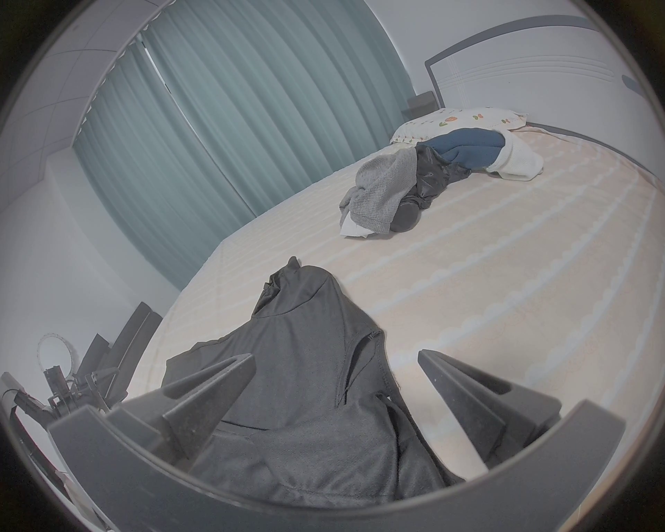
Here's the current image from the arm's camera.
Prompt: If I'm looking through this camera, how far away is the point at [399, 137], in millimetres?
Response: ~908 millimetres

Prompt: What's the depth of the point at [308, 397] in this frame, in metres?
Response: ~0.177 metres

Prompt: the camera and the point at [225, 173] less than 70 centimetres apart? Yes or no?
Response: no

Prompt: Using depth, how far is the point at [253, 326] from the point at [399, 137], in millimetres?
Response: ~1212 millimetres

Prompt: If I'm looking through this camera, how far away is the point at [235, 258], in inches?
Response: ~29.3 inches

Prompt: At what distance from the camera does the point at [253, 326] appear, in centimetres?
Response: ~31.5 centimetres

